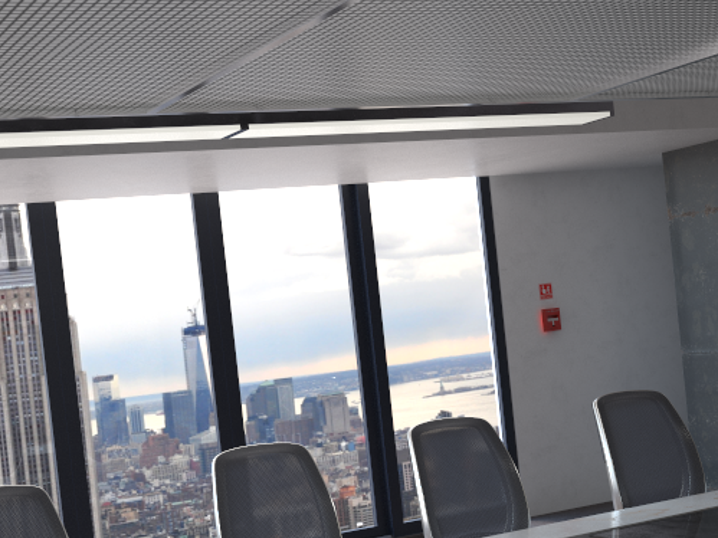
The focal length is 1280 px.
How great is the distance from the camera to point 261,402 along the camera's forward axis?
8.67 metres

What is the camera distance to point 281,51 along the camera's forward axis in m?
3.35

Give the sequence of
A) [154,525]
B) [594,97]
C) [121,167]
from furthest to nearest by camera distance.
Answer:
[154,525] > [121,167] > [594,97]

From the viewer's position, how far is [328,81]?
3846 millimetres

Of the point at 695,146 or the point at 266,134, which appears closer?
the point at 266,134

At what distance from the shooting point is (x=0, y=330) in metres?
7.79

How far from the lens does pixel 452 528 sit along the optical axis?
500 centimetres

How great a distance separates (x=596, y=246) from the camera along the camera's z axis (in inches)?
400

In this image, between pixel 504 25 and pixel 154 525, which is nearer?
pixel 504 25

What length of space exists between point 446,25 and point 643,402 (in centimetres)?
286

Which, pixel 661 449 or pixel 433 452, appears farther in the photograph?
pixel 661 449

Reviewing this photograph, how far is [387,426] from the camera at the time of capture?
9085 mm

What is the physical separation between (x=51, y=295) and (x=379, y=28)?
5.19 metres

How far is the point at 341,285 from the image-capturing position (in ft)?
29.8

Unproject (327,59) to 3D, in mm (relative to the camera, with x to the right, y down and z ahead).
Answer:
(-90, -565, 3534)

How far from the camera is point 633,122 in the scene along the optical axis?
26.0ft

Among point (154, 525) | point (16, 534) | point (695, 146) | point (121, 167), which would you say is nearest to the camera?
point (16, 534)

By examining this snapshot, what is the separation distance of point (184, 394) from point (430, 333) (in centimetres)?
196

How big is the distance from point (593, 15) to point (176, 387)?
5.44 meters

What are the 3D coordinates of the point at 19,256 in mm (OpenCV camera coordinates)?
(-2133, -85, 7897)

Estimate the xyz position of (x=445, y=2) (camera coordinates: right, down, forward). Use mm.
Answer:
(194, -615, 3066)

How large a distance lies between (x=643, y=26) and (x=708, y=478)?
6.16 meters

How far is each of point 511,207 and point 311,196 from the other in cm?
165
